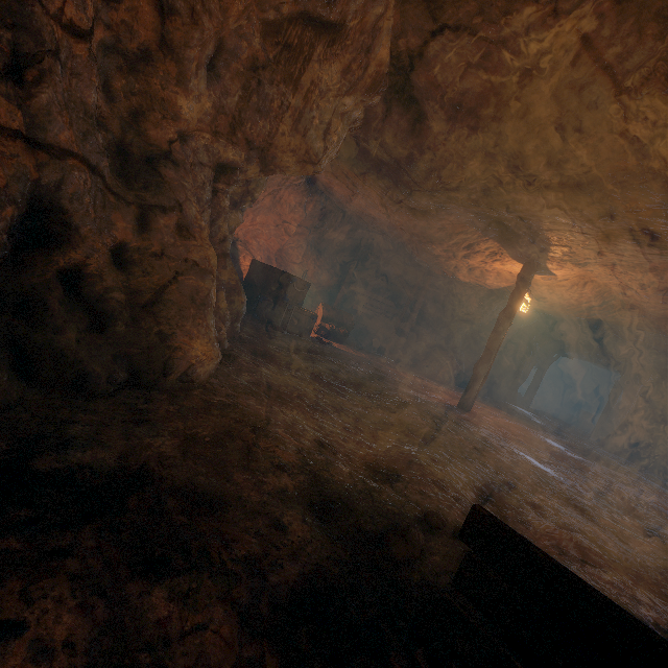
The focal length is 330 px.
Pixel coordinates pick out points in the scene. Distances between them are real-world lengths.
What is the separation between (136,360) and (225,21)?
3382 mm

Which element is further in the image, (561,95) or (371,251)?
(371,251)

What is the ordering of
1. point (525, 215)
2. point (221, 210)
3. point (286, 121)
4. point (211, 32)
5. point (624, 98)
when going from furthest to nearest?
point (525, 215), point (221, 210), point (286, 121), point (624, 98), point (211, 32)

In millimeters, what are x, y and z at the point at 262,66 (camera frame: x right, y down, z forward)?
(-929, -3479, 4340)

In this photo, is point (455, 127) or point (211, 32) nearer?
point (211, 32)

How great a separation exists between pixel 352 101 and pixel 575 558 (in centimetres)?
631

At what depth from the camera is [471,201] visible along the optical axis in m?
7.16

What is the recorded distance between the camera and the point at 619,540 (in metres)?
4.64

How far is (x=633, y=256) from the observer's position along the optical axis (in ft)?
23.8

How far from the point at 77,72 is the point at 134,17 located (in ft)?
2.66

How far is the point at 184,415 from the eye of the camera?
115 inches

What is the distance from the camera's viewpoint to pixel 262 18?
355 centimetres

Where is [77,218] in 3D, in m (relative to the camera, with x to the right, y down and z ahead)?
(-2.21, -1.00, 2.88)

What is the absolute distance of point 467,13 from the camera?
11.8ft

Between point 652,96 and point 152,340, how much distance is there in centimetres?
583

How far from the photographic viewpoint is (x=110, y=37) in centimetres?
312

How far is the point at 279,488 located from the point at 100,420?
4.53 ft

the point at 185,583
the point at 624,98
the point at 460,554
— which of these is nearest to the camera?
the point at 185,583

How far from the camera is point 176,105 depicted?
3.87 meters

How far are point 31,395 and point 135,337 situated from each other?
91 centimetres

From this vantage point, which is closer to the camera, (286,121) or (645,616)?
(645,616)

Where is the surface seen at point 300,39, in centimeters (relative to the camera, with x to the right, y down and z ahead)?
(-41, -361, 409)

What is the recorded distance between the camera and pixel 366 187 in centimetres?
938
